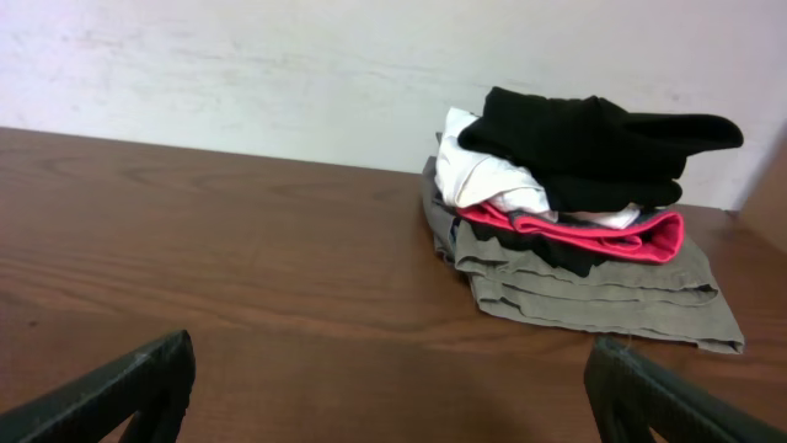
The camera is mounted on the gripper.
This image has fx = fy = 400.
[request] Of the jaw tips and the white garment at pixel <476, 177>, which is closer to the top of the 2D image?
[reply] The white garment at pixel <476, 177> is nearer the top of the 2D image than the jaw tips.
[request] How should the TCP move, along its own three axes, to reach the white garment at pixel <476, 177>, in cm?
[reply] Move the gripper 7.8 cm right, 4.7 cm down and 28.0 cm forward.
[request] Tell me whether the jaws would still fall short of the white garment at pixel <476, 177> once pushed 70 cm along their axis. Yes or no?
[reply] No.
